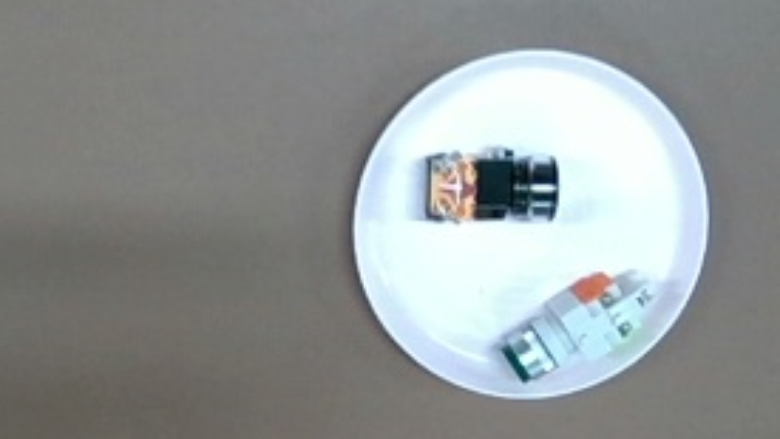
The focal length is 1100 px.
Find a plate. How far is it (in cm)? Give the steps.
Pixel: (449, 290)
Opposite edges: (355, 225), (707, 225)
Span in the image = 707 − 355 = 352 px
True span ≈ 18.4 cm
Depth = focal length × true span ÷ span in the image = 1100 × 18.4 ÷ 352 = 57.5 cm
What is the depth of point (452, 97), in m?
0.576
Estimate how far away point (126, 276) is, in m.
0.606
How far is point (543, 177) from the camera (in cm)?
56.2
